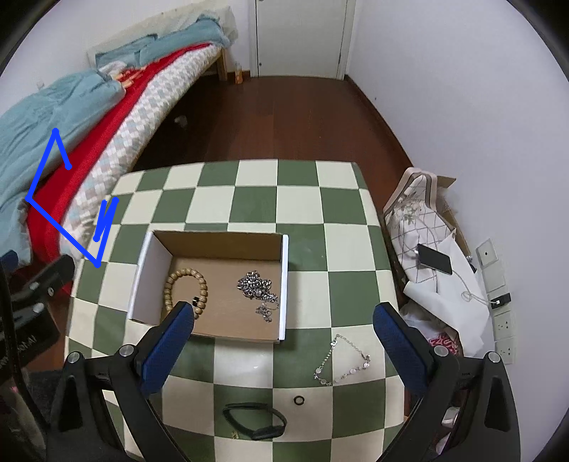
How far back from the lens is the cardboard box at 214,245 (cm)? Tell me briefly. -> 28.0 centimeters or so.
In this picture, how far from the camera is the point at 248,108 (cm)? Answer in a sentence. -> I'd say 134.0 centimeters.
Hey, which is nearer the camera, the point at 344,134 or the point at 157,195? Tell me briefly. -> The point at 157,195.
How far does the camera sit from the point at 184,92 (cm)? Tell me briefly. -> Somewhere near 78.8 centimeters.
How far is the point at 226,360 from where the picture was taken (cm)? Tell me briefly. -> Approximately 24.4 centimeters.
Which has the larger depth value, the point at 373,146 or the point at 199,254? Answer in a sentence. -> The point at 373,146 is farther.
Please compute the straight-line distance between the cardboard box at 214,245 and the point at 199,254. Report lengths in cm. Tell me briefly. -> Best guess: 4.0 centimeters.
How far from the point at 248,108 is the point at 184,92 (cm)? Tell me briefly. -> About 64.0 centimeters apart.
